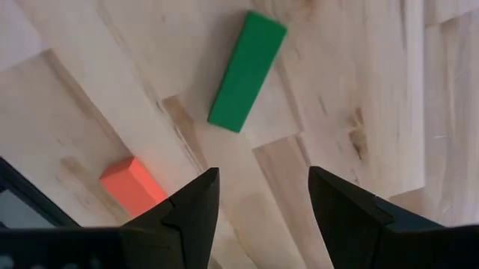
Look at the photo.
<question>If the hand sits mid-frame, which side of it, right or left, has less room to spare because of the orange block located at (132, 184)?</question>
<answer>left</answer>
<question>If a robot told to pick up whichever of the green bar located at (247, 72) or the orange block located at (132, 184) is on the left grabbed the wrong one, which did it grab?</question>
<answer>the green bar</answer>
